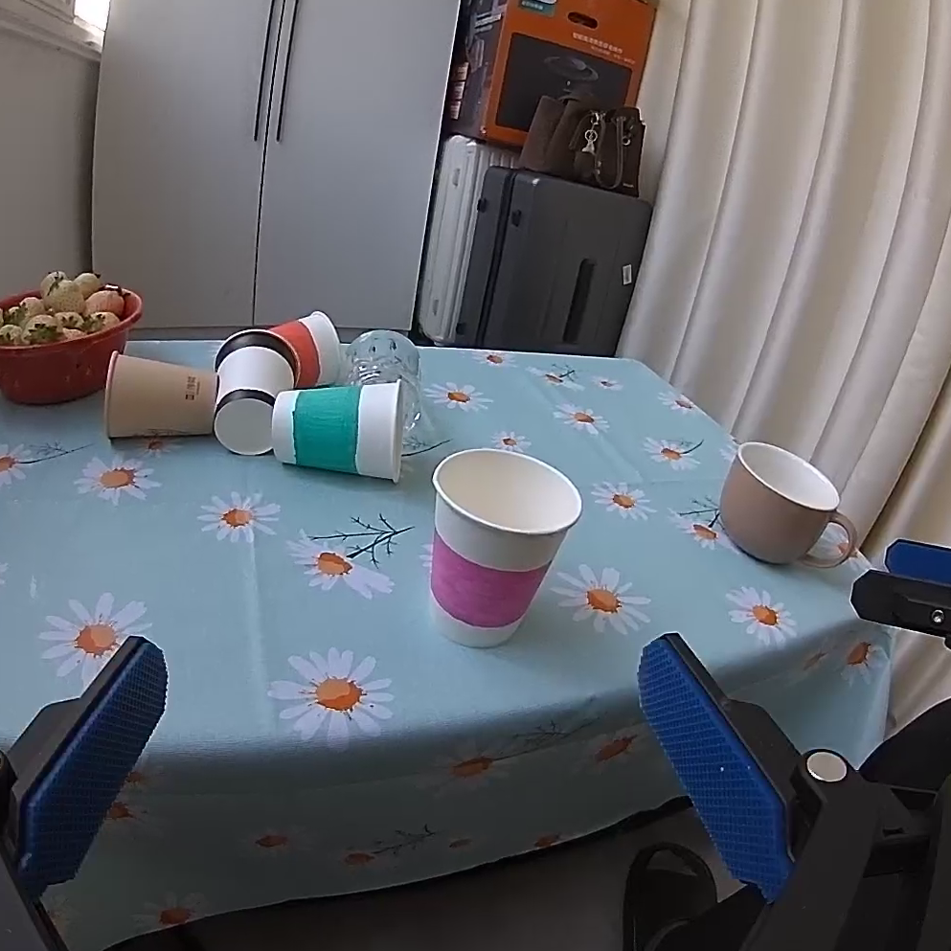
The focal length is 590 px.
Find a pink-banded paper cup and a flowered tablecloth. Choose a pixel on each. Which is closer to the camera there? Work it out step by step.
Pink-banded paper cup: at (500, 547), depth ≈ 27.4 cm
Flowered tablecloth: at (232, 585), depth ≈ 33.4 cm
Compare the depths: 27.4 < 33.4
Closer to the camera: pink-banded paper cup
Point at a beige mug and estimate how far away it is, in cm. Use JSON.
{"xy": [782, 504], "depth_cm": 38.4}
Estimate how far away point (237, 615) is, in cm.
31.6
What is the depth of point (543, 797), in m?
0.351
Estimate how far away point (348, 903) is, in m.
0.514
